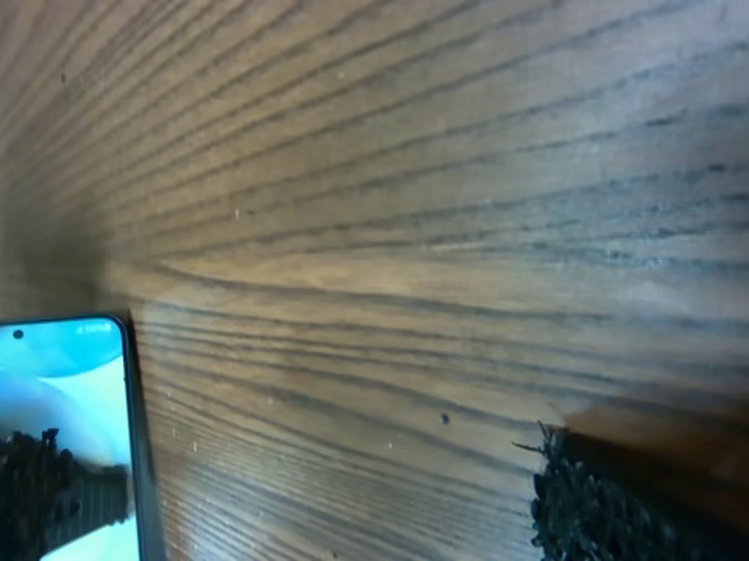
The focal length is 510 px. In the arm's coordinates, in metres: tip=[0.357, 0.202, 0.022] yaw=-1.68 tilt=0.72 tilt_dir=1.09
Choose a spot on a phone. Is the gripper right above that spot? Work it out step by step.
Phone: pixel (31, 376)
Where the gripper would land: (395, 405)
Offset right in the picture ~ -0.131 m
Offset up in the picture ~ -0.017 m (measured parallel to the ground, though from here the point appears above the landing spot)
Picture right, in the arm's axes = (cos(yaw), sin(yaw)) = (cos(-1.68), sin(-1.68)) = (-0.109, -0.994)
Picture up, in the arm's axes = (-sin(yaw), cos(yaw)) = (0.994, -0.109)
Move = offset right * picture right + offset up * picture up = -0.131 * (-0.109, -0.994) + (-0.017) * (0.994, -0.109) = (-0.003, 0.132) m
Goal = tip + move = (0.357, 0.202) + (-0.003, 0.132) = (0.354, 0.334) m
Length of the move = sqrt((-0.003)**2 + 0.132**2) = 0.132 m
Lined up (within 0.02 m)? 0.132 >= 0.02, so no
